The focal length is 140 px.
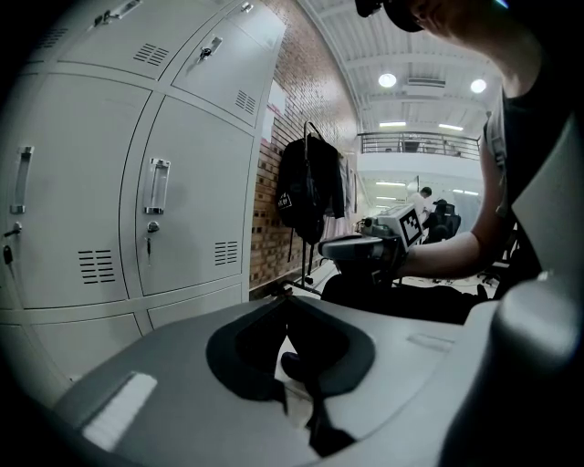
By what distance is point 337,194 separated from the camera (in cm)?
96.8

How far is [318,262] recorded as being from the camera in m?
2.312

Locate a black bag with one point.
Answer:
[309,187]
